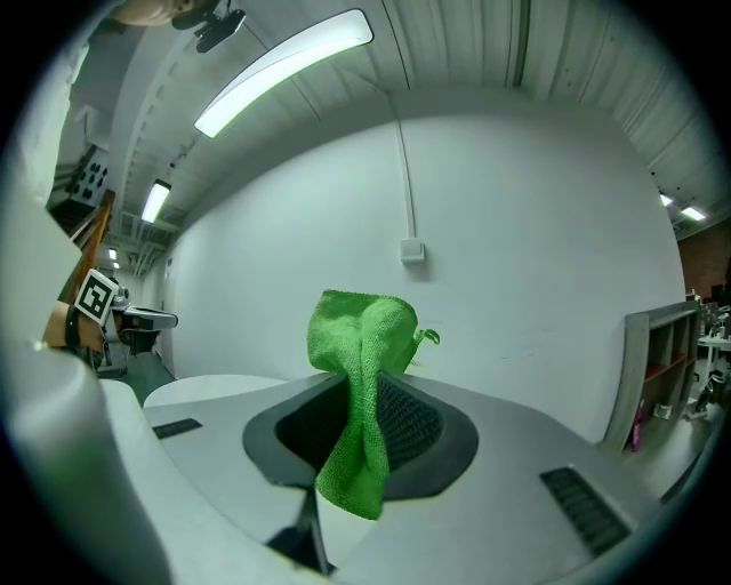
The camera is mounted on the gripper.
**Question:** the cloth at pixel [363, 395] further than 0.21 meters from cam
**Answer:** no

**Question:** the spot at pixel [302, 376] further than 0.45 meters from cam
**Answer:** yes

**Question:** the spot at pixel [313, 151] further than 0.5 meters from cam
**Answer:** yes

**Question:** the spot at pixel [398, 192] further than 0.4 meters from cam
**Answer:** yes

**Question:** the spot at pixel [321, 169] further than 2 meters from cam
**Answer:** no

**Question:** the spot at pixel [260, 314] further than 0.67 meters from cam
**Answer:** yes

